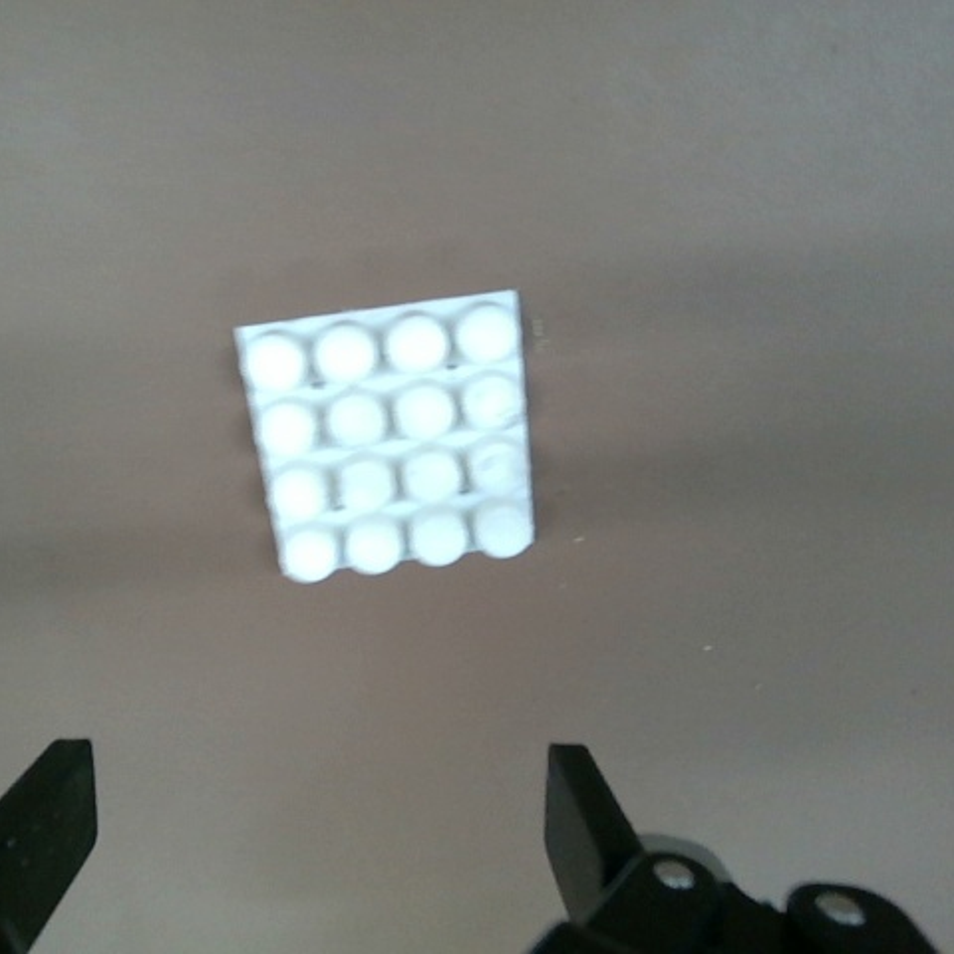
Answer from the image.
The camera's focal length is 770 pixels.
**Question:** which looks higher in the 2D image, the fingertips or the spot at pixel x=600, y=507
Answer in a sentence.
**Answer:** The spot at pixel x=600, y=507 is higher in the 2D image.

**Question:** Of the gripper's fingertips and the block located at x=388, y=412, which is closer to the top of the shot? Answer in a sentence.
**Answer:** The block located at x=388, y=412 is nearer the top of the shot than the gripper's fingertips.

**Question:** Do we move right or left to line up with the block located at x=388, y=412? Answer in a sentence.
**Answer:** From the hand's current position, the block located at x=388, y=412 is to the right.

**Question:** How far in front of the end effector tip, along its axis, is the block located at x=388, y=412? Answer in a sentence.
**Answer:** To be level with the block located at x=388, y=412, the gripper must still advance 0.21 m.

